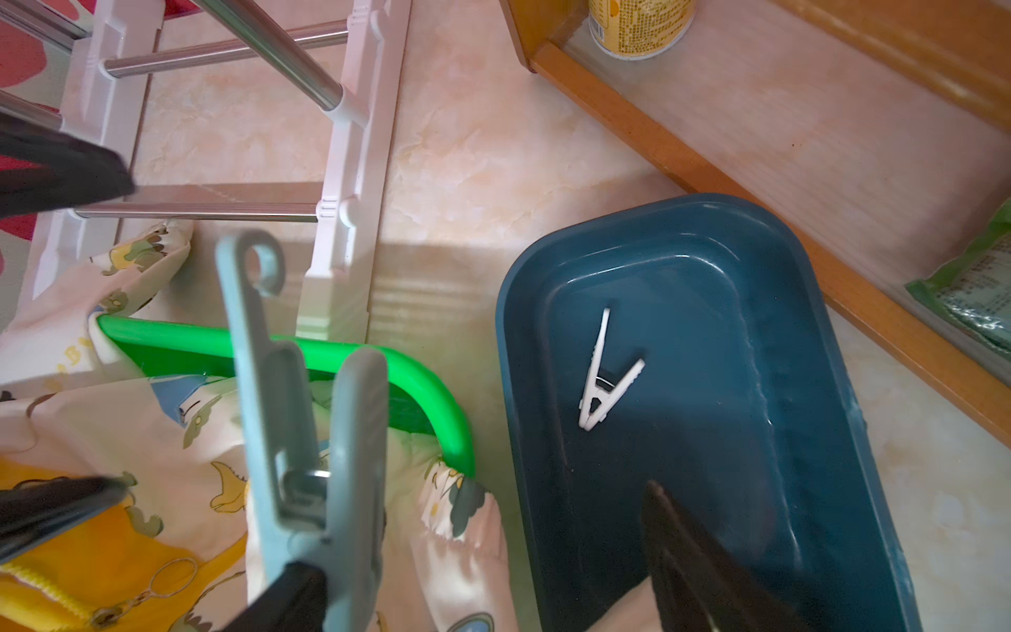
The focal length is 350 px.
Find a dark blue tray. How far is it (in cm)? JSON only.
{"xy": [735, 420], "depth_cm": 22.8}
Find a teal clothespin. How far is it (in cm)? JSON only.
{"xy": [338, 532], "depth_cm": 6.9}
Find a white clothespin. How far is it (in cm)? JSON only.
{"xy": [605, 396], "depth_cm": 24.5}
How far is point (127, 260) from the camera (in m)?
0.334
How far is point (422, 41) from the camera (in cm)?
33.3
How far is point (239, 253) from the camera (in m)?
0.067
